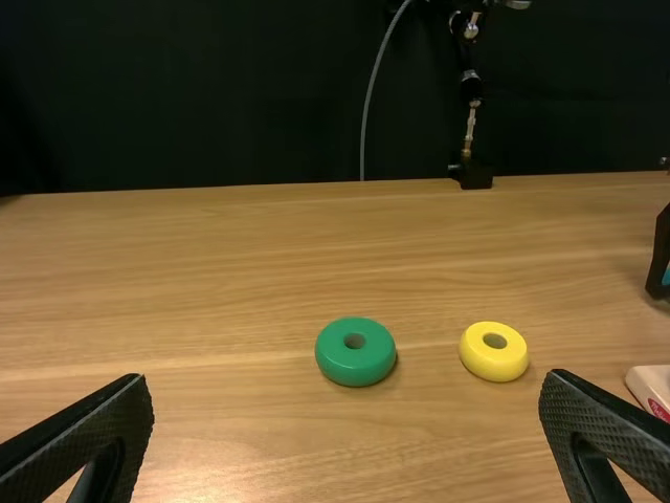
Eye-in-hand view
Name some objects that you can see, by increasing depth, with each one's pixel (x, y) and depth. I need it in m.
- yellow ring: [493, 351]; 0.283 m
- green ring: [350, 351]; 0.283 m
- black plastic object: [470, 174]; 0.579 m

